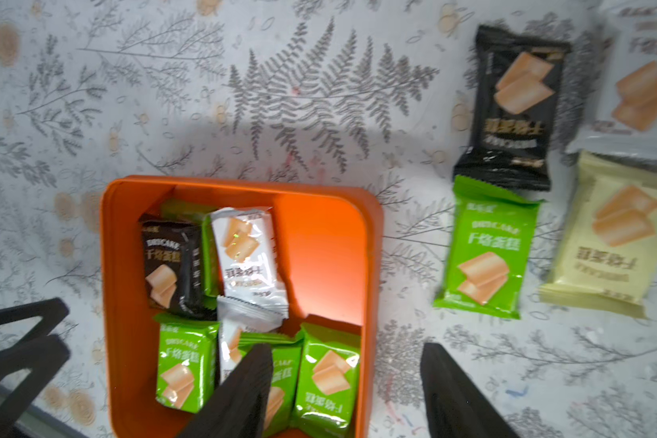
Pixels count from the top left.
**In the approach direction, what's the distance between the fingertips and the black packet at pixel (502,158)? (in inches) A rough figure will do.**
4 in ahead.

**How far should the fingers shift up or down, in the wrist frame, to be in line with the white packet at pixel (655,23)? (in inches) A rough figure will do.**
That's 4 in up, gripper frame.

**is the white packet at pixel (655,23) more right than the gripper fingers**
yes

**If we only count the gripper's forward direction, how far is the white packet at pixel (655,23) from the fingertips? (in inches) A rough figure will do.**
About 4 in.

